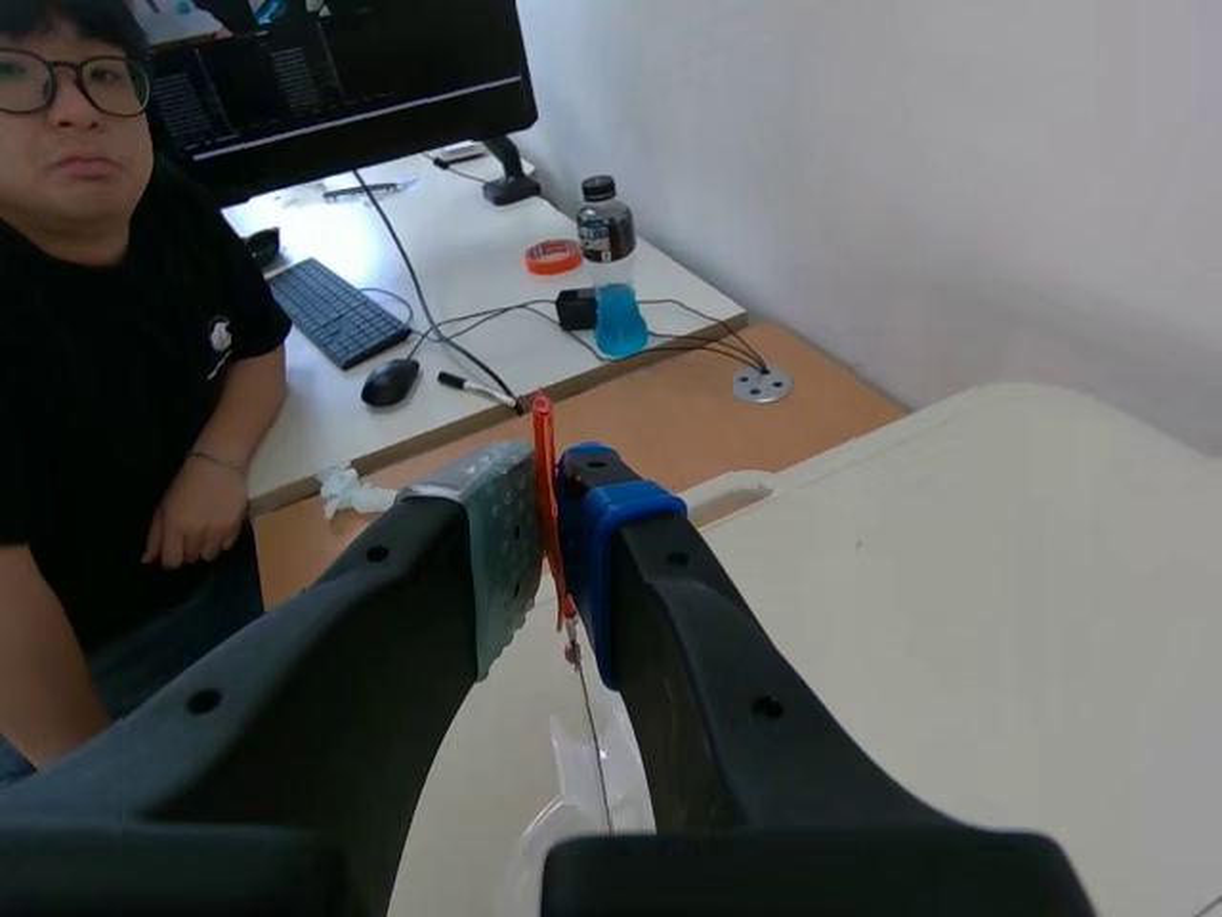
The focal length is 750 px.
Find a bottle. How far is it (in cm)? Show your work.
Location: (604, 220)
Opposite edges: (598, 176), (627, 355)
Span in the image = √((627 − 598)² + (355 − 176)²) = 181 px
Actual span ≈ 22.8 cm
Depth = focal length × actual span / span in the image = 750 × 22.8 / 181 = 94.5 cm
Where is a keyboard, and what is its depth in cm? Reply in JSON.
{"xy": [333, 314], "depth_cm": 116.7}
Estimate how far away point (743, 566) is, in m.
0.404
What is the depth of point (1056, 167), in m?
0.567
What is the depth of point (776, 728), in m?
0.063
